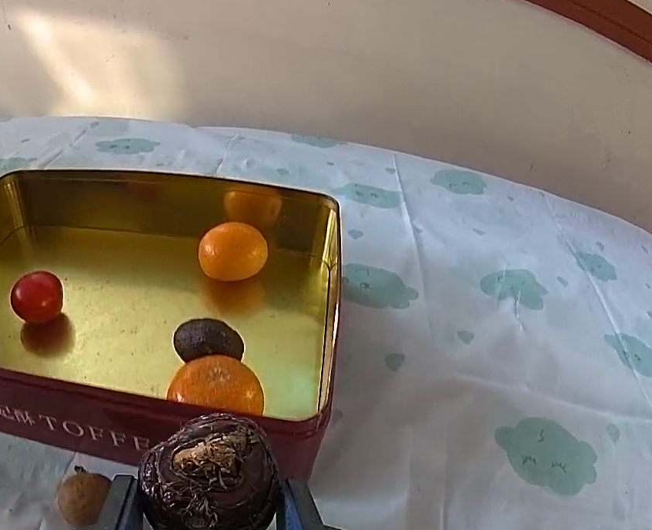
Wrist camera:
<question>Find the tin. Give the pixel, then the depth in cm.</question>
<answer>(x=134, y=283), 27.3 cm</answer>
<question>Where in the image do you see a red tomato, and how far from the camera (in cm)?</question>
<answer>(x=36, y=297), 22.0 cm</answer>
